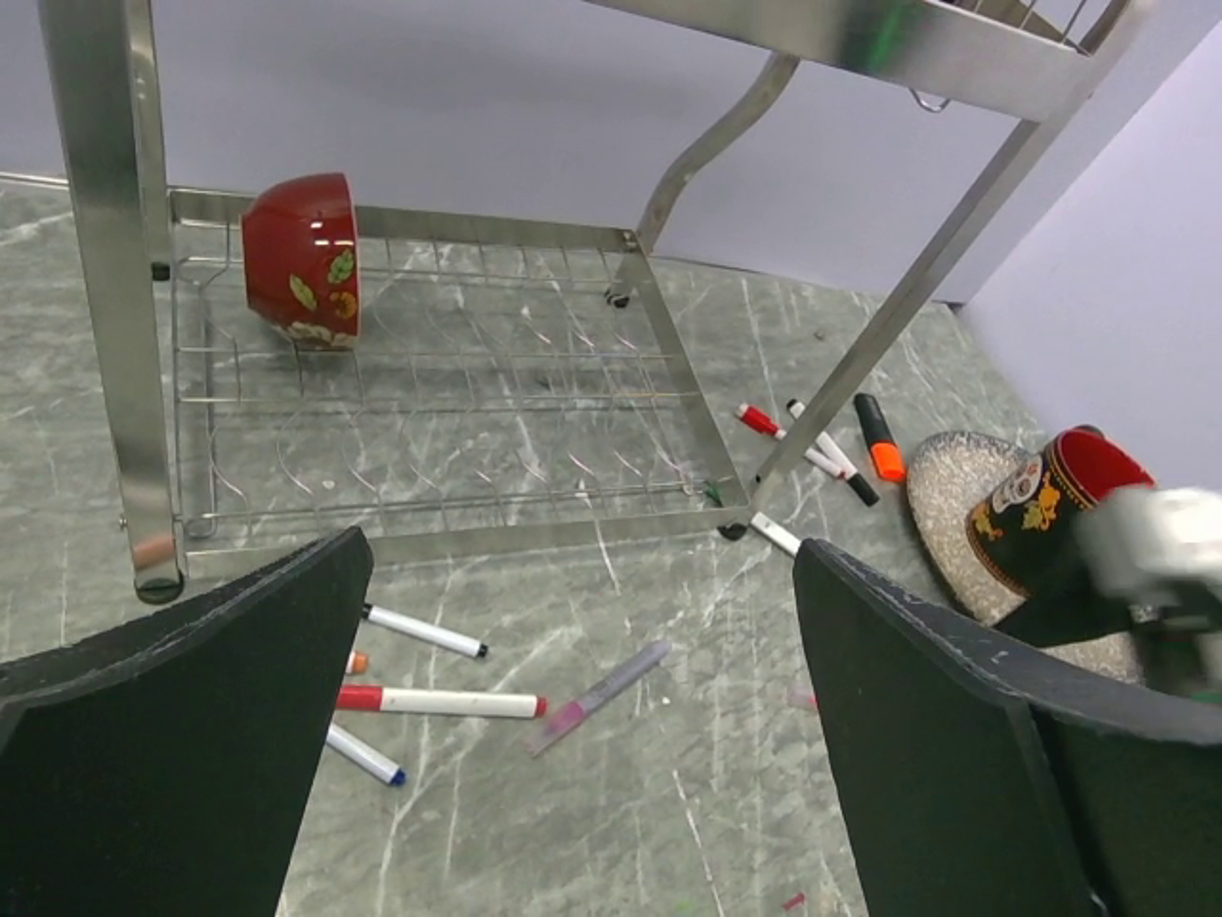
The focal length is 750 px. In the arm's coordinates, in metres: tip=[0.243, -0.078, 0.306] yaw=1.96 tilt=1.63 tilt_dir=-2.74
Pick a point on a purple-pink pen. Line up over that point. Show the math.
Purple-pink pen: at (625, 673)
Where the gripper would land: (384, 894)
Gap right in the image ≈ 0.119 m
Gap up in the image ≈ 0.132 m
Image right, in the arm's axes = (cos(yaw), sin(yaw)) = (cos(1.96), sin(1.96)) = (-0.379, 0.925)
Image up, in the arm's axes = (-sin(yaw), cos(yaw)) = (-0.925, -0.379)
Move = gap right * image right + gap up * image up = 0.119 * (-0.379, 0.925) + 0.132 * (-0.925, -0.379) = (-0.167, 0.060) m
Target = tip + move = (0.243, -0.078) + (-0.167, 0.060) = (0.076, -0.018) m
Distance to move = sqrt((-0.167)^2 + 0.060^2) = 0.177 m
Already lined up (within 0.02 m)? 0.177 >= 0.02, so no
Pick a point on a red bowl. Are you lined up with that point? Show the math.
Red bowl: at (298, 228)
Where the gripper would land: (384, 894)
Gap right in the image ≈ -0.135 m
Gap up in the image ≈ 0.312 m
Image right, in the arm's axes = (cos(yaw), sin(yaw)) = (cos(1.96), sin(1.96)) = (-0.379, 0.925)
Image up, in the arm's axes = (-sin(yaw), cos(yaw)) = (-0.925, -0.379)
Move = gap right * image right + gap up * image up = -0.135 * (-0.379, 0.925) + 0.312 * (-0.925, -0.379) = (-0.237, -0.243) m
Target = tip + move = (0.243, -0.078) + (-0.237, -0.243) = (0.006, -0.321) m
Distance to move = sqrt((-0.237)^2 + (-0.243)^2) = 0.339 m
Lined up (within 0.02 m)? 0.339 >= 0.02, so no
